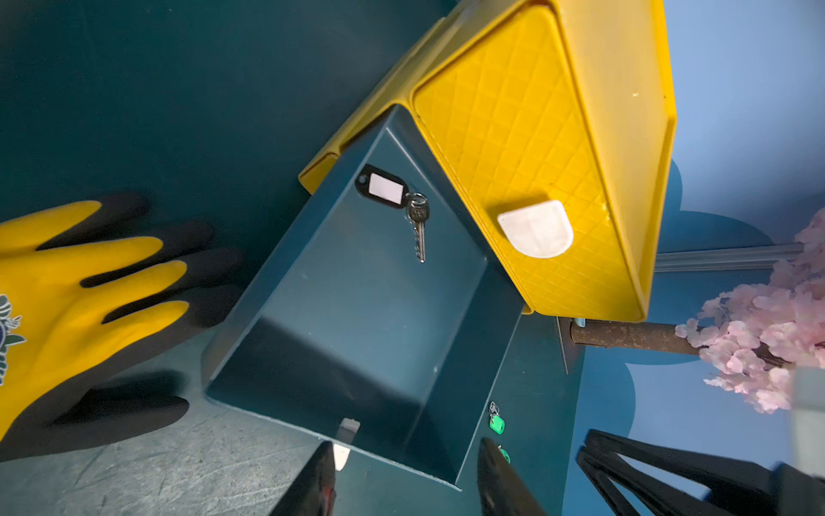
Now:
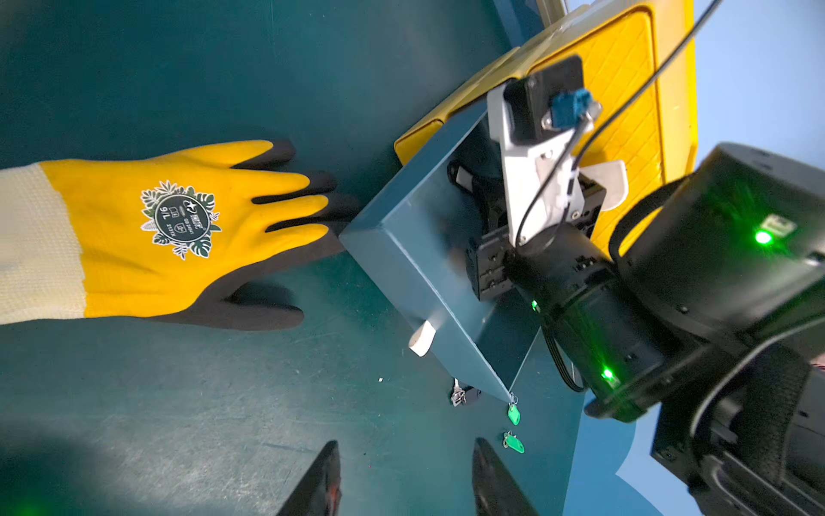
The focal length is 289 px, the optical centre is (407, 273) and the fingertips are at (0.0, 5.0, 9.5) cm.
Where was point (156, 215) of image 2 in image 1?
out of view
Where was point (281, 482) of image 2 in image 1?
out of view
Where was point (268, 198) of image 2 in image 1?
[102, 277]
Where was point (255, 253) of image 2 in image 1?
[81, 360]
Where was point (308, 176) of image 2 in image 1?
[161, 235]
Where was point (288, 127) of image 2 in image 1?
[138, 167]
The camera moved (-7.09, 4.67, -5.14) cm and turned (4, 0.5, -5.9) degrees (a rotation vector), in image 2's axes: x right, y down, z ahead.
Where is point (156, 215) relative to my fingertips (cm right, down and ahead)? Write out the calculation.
Match in image 1: out of view, so can't triangulate
Estimated depth ≈ 16.7 cm
Right of the camera ≈ -14.5 cm
Down from the camera ≈ -3.2 cm
From the fingertips = (right, down, depth) - fingertips = (-14.5, -3.2, 16.7) - (0.0, 5.0, 9.5) = (-14.5, -8.2, 7.2) cm
Between the fingers? no
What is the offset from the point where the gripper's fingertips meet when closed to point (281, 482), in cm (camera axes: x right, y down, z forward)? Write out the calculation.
Match in image 1: out of view, so can't triangulate
Estimated depth ≈ 24.3 cm
Right of the camera ≈ -10.6 cm
Down from the camera ≈ 16.4 cm
From the fingertips = (right, down, depth) - fingertips = (-10.6, 16.4, 24.3) - (0.0, 5.0, 9.5) = (-10.6, 11.4, 14.8) cm
Between the fingers? no
